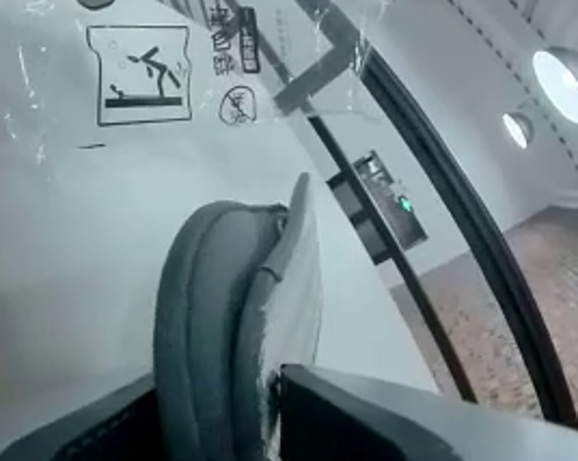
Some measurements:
distance camera the surface at (x=447, y=266)
roughly 5.25 metres
Not the pixel distance, the real one: how far is the surface at (x=503, y=334) from the surface at (x=139, y=315)?
roughly 2.73 metres
please estimate depth for the surface at (x=238, y=33)
roughly 0.19 metres
The surface at (x=451, y=138) and the surface at (x=503, y=334): which one is nearer to the camera?
the surface at (x=503, y=334)
Does the surface at (x=139, y=315) appear closer to the camera than the surface at (x=507, y=199) in this picture? Write 1 for yes and 0 for no.
1
Give the 3D distance separating the surface at (x=447, y=266) and the surface at (x=507, y=199).
roughly 1.43 metres
